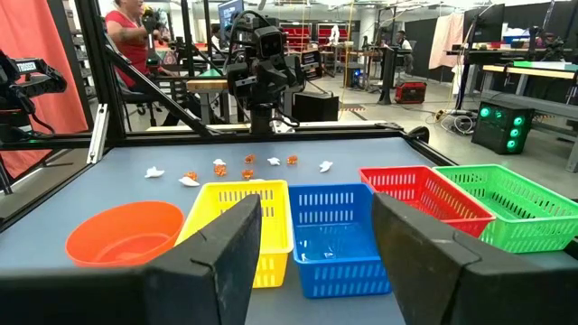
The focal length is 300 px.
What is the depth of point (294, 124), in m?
0.831
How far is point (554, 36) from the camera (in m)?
3.019
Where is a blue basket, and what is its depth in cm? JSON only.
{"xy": [331, 234], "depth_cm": 38.1}
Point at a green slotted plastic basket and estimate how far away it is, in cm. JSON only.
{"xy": [535, 226], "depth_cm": 32.1}
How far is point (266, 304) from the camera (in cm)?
27.8
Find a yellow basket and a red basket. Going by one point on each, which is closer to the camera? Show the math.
Yellow basket: at (221, 194), depth ≈ 39.8 cm
Red basket: at (414, 184), depth ≈ 45.5 cm
Depths: 39.8 < 45.5
Closer: yellow basket
